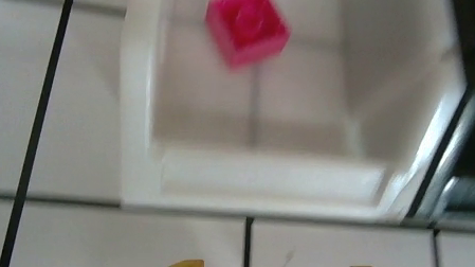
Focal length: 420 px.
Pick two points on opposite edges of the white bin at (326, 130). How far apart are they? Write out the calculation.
Physical size: about 12.2 cm
Edge pixels: (122, 48), (457, 48)
Size in pixels = 457 - 122 = 335 px
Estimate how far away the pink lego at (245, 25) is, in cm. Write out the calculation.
Physical size: about 3.4 cm
Edge pixels: (215, 39), (277, 11)
Size in pixels = sqrt((277 - 215)^2 + (39 - 11)^2) = 68 px
Distance = focal length * physical size / size in pixels = 420 * 3.4 / 68 = 21.0 cm
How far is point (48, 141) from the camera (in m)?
0.187
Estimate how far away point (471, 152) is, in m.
0.239
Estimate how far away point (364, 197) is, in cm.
17.6
